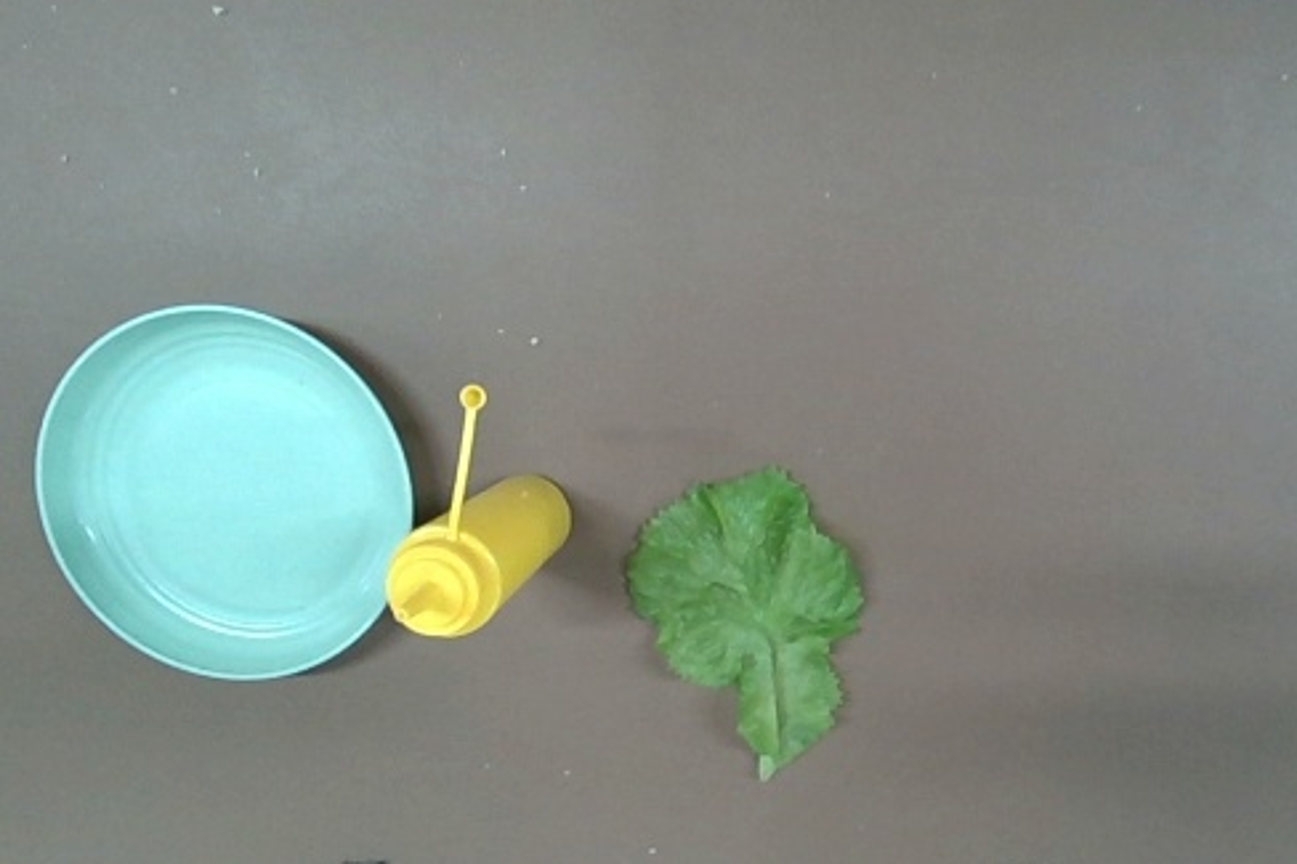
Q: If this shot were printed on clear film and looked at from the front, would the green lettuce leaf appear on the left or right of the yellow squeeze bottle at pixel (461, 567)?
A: Right
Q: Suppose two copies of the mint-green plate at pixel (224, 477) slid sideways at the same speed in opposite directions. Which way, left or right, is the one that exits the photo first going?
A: Left
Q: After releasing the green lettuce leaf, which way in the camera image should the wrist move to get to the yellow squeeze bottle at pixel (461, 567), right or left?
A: Left
